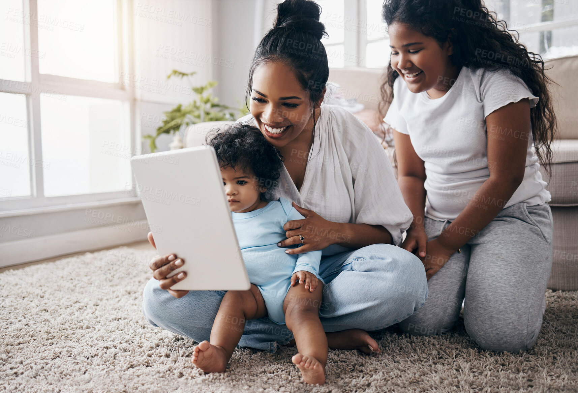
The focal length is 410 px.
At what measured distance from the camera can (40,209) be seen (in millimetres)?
2082

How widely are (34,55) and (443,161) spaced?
209 centimetres

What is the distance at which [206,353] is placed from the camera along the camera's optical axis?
0.82 metres

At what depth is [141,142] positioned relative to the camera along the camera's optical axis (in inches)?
108

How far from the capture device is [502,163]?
3.55ft

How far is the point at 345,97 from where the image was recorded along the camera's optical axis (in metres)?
2.31

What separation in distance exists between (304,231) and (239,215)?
200 mm

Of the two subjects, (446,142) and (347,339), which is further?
(446,142)

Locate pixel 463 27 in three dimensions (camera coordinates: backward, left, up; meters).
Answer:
(-1.11, -0.48, 0.46)

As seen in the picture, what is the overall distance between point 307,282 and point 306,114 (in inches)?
16.9

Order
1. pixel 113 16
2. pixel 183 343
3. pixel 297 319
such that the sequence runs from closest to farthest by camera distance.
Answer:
pixel 297 319, pixel 183 343, pixel 113 16

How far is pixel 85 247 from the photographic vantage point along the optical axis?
2289mm

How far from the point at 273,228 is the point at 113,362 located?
49 centimetres

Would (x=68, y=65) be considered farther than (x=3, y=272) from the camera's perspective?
Yes

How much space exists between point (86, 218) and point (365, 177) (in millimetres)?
1836

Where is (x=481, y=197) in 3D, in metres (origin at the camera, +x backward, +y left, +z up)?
(-1.11, -0.53, 0.00)

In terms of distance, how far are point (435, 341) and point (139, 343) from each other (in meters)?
0.77

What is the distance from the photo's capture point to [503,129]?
1070mm

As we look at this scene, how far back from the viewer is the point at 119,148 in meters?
2.68

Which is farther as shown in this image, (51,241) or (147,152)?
(147,152)

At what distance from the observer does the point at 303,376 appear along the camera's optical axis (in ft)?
2.63

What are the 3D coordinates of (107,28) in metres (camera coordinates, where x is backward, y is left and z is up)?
(-2.61, 1.17, 1.08)

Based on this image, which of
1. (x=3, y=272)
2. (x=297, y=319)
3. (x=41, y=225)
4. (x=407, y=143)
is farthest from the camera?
(x=41, y=225)
